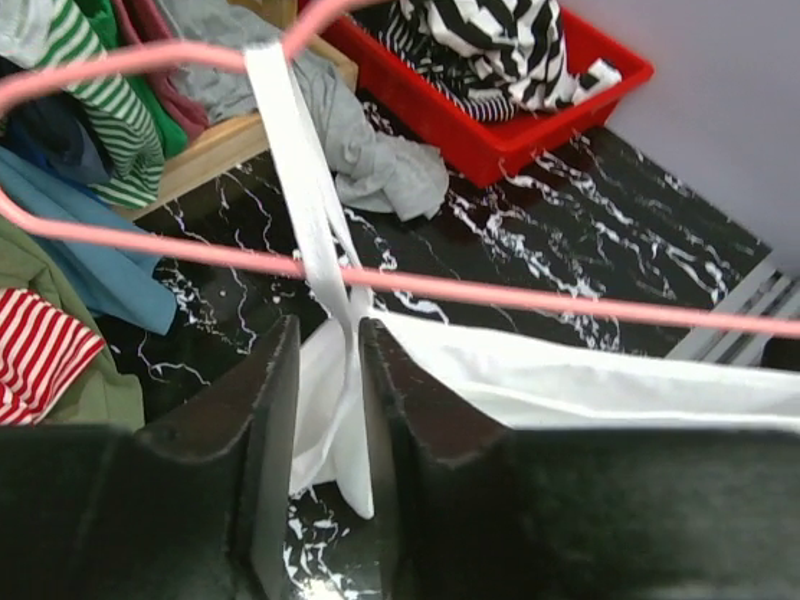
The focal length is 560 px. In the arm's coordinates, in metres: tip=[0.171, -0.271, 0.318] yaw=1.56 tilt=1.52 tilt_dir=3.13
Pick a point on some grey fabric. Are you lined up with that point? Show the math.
Grey fabric: at (386, 171)
Spot straight below the gripper: (281, 556)
Gap right in the picture ≈ 0.078 m
Gap up in the picture ≈ 0.346 m
Picture right, in the arm's axes = (cos(yaw), sin(yaw)) = (cos(1.56), sin(1.56)) = (0.011, 1.000)
Picture up, in the arm's axes = (-sin(yaw), cos(yaw)) = (-1.000, 0.011)
Move = gap right × picture right + gap up × picture up = 0.078 × (0.011, 1.000) + 0.346 × (-1.000, 0.011) = (-0.345, 0.082) m
New position = tip + move = (0.171, -0.271) + (-0.345, 0.082) = (-0.174, -0.189) m
Distance to move = √((-0.345)² + 0.082²) = 0.355 m
Lined up (within 0.02 m)? 0.355 ≥ 0.02, so no
